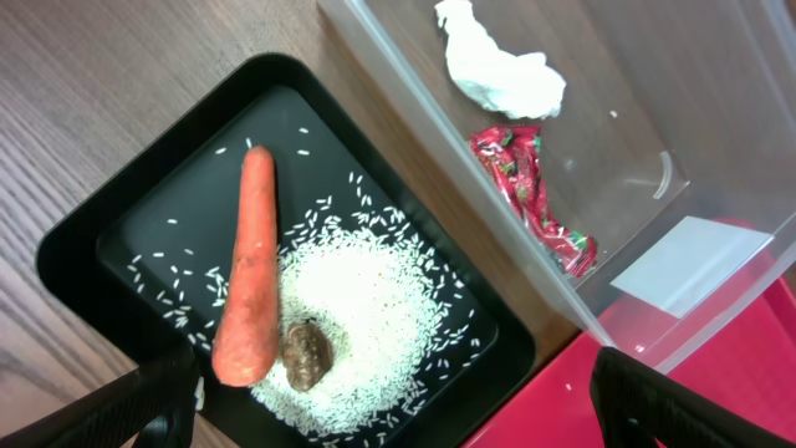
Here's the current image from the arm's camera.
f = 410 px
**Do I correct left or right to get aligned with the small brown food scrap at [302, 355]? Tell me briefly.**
Left, judging by the image.

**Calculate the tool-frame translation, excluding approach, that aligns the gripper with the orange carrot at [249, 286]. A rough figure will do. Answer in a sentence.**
It's 9 centimeters left and 7 centimeters down in the gripper's frame.

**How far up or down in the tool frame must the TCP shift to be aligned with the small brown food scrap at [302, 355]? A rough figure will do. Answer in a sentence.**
Move 12 centimeters down.

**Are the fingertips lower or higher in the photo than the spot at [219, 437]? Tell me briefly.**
The fingertips are higher in the photo.

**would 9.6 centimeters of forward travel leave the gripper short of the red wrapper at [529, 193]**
Yep.

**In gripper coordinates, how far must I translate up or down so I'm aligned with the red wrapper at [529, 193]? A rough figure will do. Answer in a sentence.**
The up/down offset of the red wrapper at [529, 193] from the tool axis, in the gripper's own frame, is 4 centimeters down.

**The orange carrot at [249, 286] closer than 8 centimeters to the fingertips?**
Nope.

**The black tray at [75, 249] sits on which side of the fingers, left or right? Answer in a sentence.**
Pretty sure it's left.

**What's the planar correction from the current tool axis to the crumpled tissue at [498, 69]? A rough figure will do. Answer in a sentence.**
Go 6 centimeters right and 5 centimeters up.

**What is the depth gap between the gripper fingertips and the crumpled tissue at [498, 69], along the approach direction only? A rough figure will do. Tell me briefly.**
Roughly 20 centimeters ahead of the tips.

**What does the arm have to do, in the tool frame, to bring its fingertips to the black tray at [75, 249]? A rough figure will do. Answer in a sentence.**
Using the gripper's own axes, the move from the fingertips to the black tray at [75, 249] is 19 centimeters left, 5 centimeters down and 14 centimeters forward.

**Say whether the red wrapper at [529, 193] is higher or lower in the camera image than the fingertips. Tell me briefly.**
The red wrapper at [529, 193] is higher in the camera image.

